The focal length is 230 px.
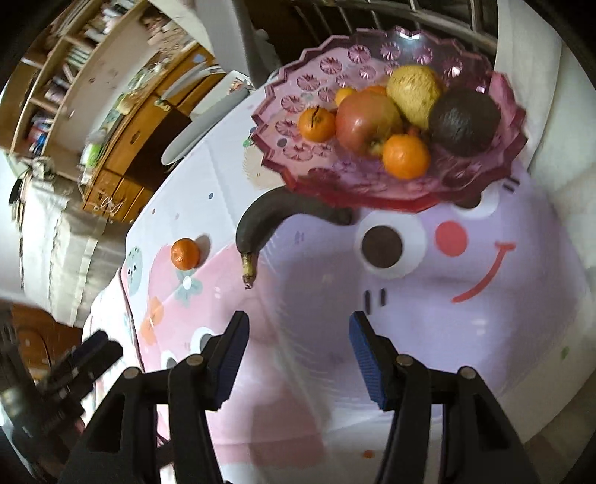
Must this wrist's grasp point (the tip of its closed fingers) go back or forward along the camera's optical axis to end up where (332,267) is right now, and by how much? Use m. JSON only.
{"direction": "forward", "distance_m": 0.086}

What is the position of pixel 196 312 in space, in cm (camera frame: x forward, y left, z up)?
(29.0, 14.3, -7.9)

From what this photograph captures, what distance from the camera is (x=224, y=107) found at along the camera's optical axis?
36.1cm

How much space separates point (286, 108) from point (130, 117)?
1.056 meters

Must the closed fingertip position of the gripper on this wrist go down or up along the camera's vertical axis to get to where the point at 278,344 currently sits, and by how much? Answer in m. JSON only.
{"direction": "down", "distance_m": 0.055}

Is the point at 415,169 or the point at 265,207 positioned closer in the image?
the point at 415,169

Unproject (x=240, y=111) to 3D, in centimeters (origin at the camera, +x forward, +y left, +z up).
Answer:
(34.5, 10.7, 26.4)

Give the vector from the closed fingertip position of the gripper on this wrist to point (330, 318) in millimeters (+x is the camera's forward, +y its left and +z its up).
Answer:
(77, -29, -22)

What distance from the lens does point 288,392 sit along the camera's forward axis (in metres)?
0.208

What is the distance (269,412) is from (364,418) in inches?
4.24

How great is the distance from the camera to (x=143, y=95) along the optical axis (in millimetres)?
707

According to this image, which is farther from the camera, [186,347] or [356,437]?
[186,347]

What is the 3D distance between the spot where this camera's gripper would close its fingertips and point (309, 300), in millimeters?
91

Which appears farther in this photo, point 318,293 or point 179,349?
point 179,349

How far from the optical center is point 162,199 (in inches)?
15.79

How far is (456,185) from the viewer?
0.400 ft

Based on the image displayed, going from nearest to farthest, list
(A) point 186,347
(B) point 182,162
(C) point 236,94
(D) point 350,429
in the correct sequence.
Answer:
(D) point 350,429
(A) point 186,347
(C) point 236,94
(B) point 182,162

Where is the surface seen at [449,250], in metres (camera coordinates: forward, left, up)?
(0.169, -0.132, 0.005)

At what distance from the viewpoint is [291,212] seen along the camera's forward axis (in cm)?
23.3

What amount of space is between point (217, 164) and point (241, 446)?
42.3 cm

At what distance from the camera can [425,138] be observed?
6.36 inches

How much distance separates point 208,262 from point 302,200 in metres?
0.162

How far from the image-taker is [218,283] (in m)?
0.278

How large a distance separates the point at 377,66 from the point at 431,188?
0.214m

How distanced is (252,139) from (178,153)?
0.286 metres

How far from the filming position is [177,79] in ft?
2.278

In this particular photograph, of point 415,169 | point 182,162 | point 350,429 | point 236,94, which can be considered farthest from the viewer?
point 182,162
